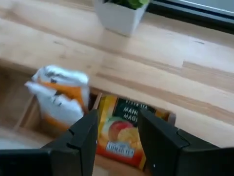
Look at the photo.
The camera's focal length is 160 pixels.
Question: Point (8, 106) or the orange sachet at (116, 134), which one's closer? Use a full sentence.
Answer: Of point (8, 106) and the orange sachet at (116, 134), the one nearer the lens is the orange sachet at (116, 134).

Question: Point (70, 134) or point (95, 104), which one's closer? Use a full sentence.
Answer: Of point (70, 134) and point (95, 104), the one nearer the lens is point (70, 134).

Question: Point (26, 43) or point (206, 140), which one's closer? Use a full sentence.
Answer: Of point (26, 43) and point (206, 140), the one nearer the lens is point (206, 140).

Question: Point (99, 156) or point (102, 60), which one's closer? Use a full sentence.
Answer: Of point (99, 156) and point (102, 60), the one nearer the lens is point (99, 156).

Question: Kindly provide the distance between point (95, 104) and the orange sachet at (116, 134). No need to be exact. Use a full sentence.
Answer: Measured in 3D, the distance from point (95, 104) to the orange sachet at (116, 134) is 4 cm.

